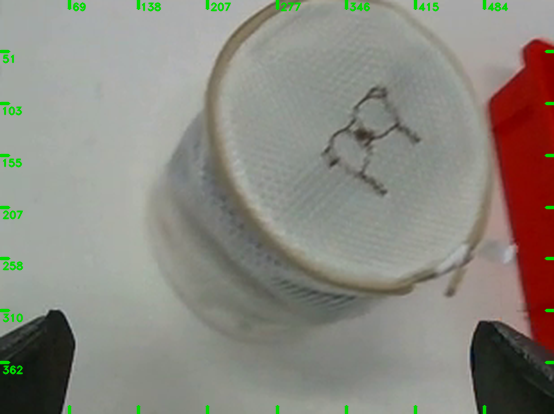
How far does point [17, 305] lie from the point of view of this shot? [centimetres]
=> 40.2
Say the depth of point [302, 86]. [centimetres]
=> 36.1
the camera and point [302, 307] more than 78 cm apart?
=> no
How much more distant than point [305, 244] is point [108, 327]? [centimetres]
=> 8.5
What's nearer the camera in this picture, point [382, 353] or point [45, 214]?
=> point [45, 214]
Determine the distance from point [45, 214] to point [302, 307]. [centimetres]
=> 17.1
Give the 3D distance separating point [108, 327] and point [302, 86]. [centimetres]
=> 18.4
